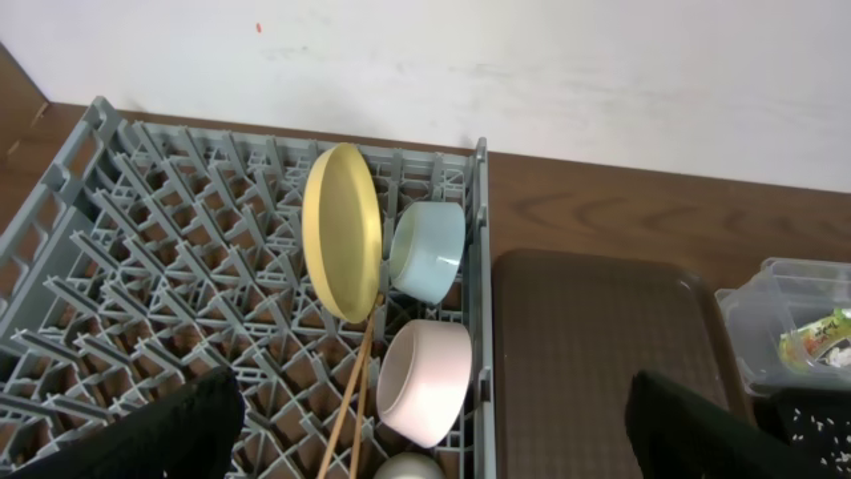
Which way is the yellow plate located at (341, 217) from the gripper, left or right?
Left
If the gripper moves 77 centimetres in the direction it points, is it still short of the yellow plate, or not? (yes/no)
No
How long is a straight line from the fingertips to the white bowl located at (423, 378)? Roughly is fine. Say it as you would aloud.
Twenty-eight centimetres
